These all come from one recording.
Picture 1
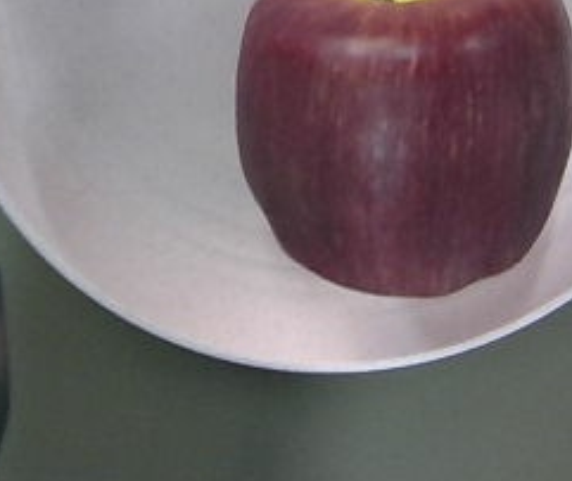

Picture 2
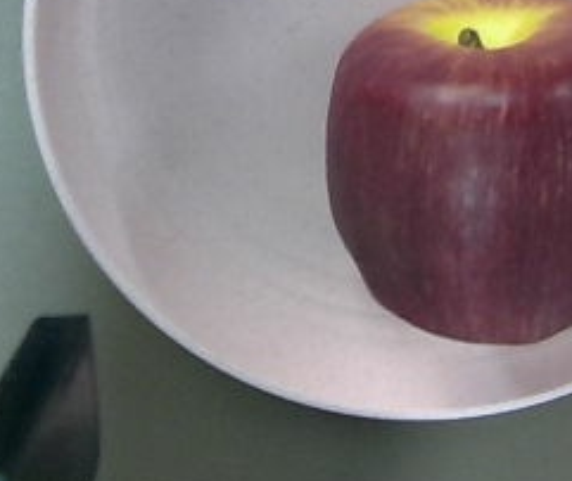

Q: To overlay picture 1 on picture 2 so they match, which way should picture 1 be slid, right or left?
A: Right
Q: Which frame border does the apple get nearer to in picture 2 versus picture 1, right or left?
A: Right
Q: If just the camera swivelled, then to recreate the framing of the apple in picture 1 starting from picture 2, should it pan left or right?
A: Right
